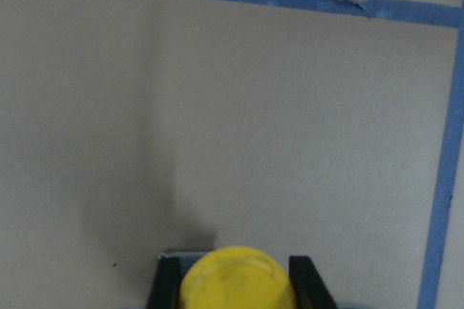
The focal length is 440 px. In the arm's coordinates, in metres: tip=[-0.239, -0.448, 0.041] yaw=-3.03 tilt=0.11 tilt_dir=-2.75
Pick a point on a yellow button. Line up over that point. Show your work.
Yellow button: at (238, 305)
Where the gripper would land: (234, 286)
Error right in the image ~ -0.002 m
Error up in the image ~ 0.003 m
Image right, in the arm's axes = (cos(yaw), sin(yaw)) = (cos(-3.03), sin(-3.03)) = (-0.994, -0.111)
Image up, in the arm's axes = (-sin(yaw), cos(yaw)) = (0.111, -0.994)
Move = error right * image right + error up * image up = -0.002 * (-0.994, -0.111) + 0.003 * (0.111, -0.994) = (0.002, -0.003) m
Goal = tip + move = (-0.239, -0.448) + (0.002, -0.003) = (-0.237, -0.451) m
Distance to move = sqrt(0.002**2 + (-0.003)**2) = 0.004 m
Lined up before moving (within 0.02 m)? 0.004 < 0.02, so yes
